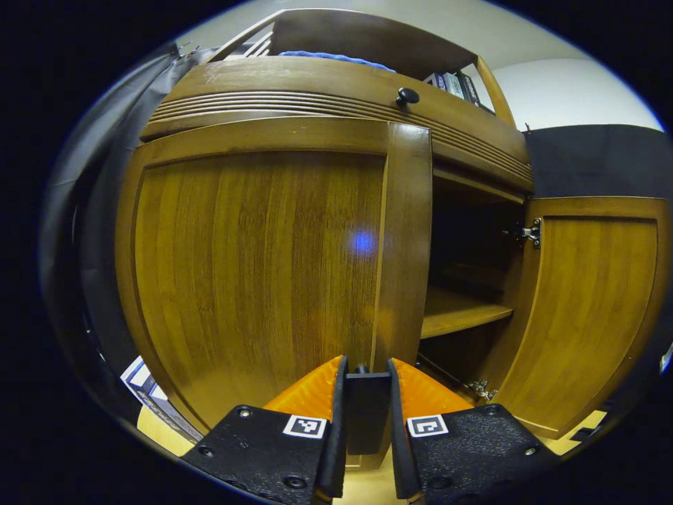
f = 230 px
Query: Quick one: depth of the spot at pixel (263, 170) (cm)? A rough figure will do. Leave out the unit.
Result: 12
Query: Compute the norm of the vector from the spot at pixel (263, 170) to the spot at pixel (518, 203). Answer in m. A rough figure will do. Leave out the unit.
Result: 0.36
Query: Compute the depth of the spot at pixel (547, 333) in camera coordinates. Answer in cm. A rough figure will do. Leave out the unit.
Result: 21
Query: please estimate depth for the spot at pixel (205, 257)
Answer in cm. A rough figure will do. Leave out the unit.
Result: 13
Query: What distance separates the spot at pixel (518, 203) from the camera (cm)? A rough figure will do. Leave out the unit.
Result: 26
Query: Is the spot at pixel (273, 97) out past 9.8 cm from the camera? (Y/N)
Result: Y
